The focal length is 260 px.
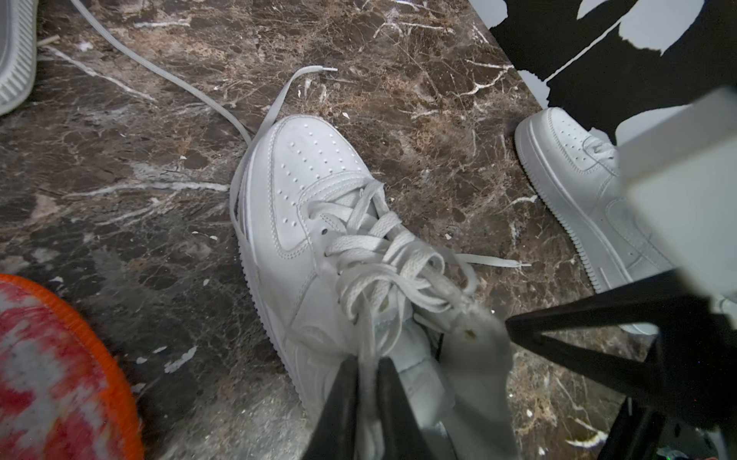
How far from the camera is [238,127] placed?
0.719 ft

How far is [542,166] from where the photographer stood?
328mm

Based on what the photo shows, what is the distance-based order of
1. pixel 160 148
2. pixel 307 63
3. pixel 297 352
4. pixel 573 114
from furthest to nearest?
pixel 573 114 → pixel 307 63 → pixel 160 148 → pixel 297 352

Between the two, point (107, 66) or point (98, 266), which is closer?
point (98, 266)

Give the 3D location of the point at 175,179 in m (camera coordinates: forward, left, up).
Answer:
(0.189, 0.136, 0.030)

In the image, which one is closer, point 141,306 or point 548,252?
point 141,306

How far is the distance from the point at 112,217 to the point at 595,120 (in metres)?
0.64

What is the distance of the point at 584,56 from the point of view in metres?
0.43

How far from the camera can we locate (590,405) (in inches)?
9.99

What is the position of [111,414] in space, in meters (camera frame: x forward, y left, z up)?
(0.130, 0.125, -0.090)

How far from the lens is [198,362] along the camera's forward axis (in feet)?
0.52

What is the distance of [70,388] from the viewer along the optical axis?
12.9cm

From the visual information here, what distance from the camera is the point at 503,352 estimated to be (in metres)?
0.11

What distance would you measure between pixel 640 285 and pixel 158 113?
0.31 meters

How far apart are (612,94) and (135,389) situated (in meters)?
0.66

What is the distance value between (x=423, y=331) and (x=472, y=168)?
0.24 metres

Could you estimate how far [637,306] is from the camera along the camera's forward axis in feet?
0.36

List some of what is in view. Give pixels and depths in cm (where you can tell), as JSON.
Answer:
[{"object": "white shoe", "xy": [310, 199], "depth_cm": 15.9}, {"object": "lace", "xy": [365, 334]}]
